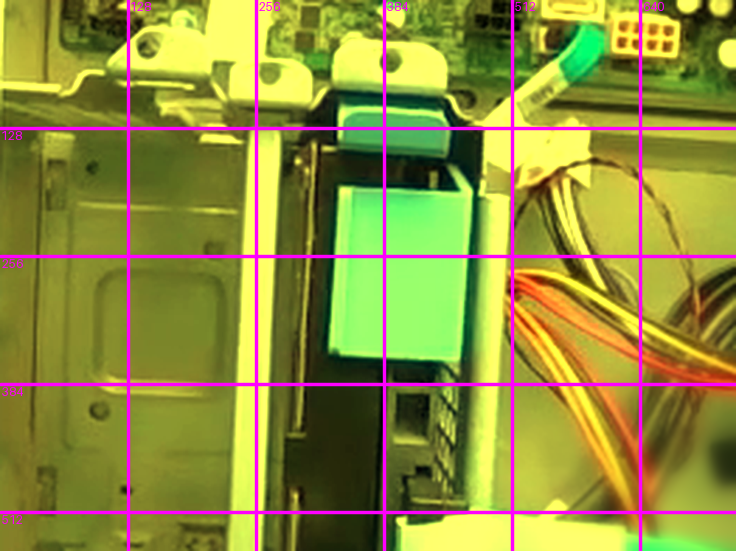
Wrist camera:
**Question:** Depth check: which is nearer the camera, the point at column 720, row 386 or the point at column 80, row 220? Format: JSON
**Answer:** {"answer": "point at column 720, row 386"}

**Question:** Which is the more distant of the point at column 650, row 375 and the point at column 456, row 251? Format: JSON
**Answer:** {"answer": "point at column 650, row 375"}

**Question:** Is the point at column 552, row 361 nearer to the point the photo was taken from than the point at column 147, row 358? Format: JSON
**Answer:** {"answer": true}

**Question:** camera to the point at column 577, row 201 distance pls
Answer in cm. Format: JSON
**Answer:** {"answer_cm": 30.5}

